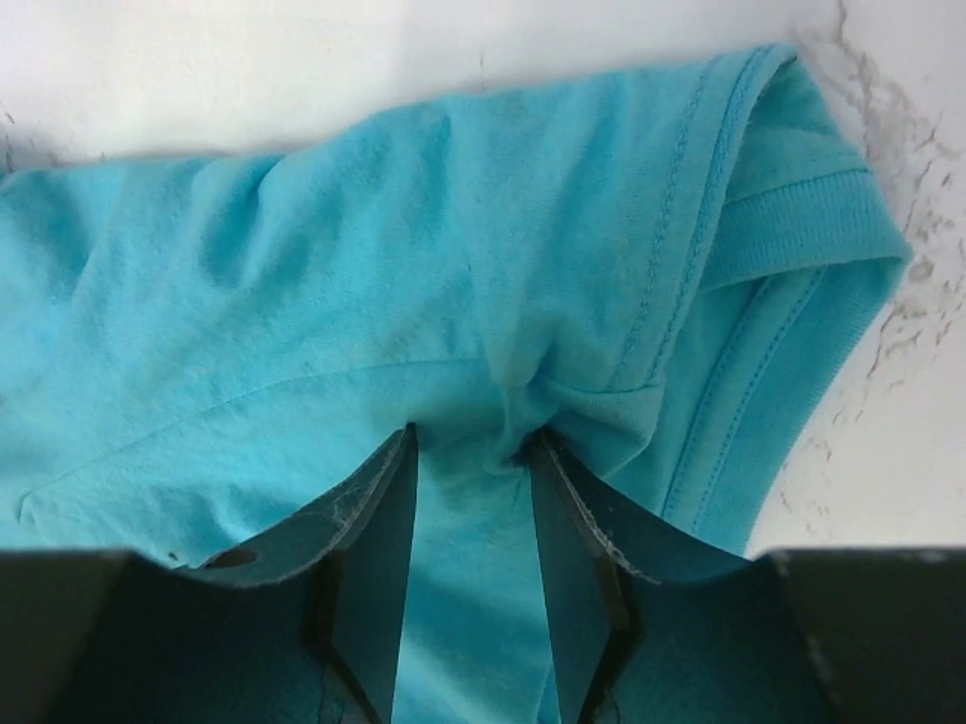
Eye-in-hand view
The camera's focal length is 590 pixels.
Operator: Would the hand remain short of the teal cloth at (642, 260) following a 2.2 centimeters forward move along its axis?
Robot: no
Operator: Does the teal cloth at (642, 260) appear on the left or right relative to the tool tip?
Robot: right
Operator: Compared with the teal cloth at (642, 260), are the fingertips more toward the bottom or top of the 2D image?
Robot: bottom
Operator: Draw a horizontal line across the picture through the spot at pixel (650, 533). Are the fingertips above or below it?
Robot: above
